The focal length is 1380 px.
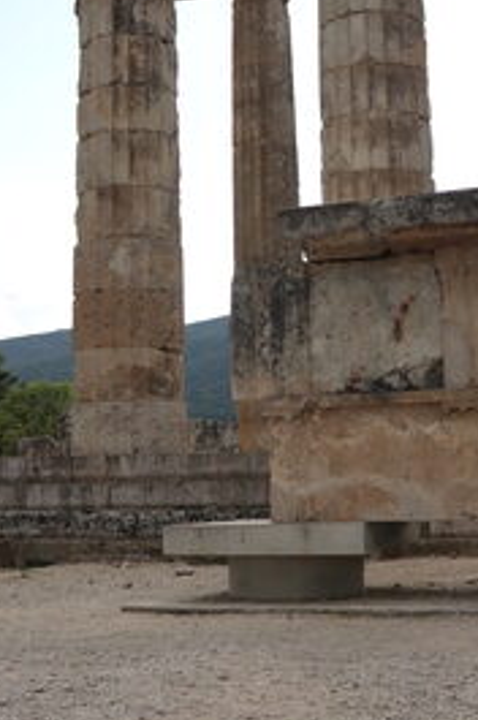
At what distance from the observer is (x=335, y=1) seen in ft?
50.1

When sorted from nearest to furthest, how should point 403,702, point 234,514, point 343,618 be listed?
point 403,702 → point 343,618 → point 234,514

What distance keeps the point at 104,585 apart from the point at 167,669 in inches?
166

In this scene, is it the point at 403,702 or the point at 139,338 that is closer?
the point at 403,702

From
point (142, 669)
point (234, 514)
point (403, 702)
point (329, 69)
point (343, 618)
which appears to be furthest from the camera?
point (329, 69)

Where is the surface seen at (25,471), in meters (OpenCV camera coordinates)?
(-2.17, 1.12, 14.20)

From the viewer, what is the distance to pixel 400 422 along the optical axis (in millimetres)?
7449

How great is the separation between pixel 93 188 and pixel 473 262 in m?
9.60

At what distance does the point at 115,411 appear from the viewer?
51.8ft

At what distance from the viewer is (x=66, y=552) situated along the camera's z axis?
471 inches

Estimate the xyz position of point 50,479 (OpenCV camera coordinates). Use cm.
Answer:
(-189, 118, 1394)

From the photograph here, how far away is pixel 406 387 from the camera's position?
24.4ft

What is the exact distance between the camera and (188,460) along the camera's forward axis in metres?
13.5

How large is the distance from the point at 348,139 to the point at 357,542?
842cm

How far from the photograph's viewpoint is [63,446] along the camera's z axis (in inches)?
912

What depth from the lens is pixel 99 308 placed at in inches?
633

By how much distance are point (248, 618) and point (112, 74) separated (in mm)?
10364

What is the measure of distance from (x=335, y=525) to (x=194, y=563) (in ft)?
12.2

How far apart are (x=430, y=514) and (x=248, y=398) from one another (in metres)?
1.18

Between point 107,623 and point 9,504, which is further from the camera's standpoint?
point 9,504

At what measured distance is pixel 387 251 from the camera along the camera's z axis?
748 cm

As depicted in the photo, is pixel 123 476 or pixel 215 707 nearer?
pixel 215 707

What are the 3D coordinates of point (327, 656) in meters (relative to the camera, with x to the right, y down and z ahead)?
(0.35, 1.17, 5.66)
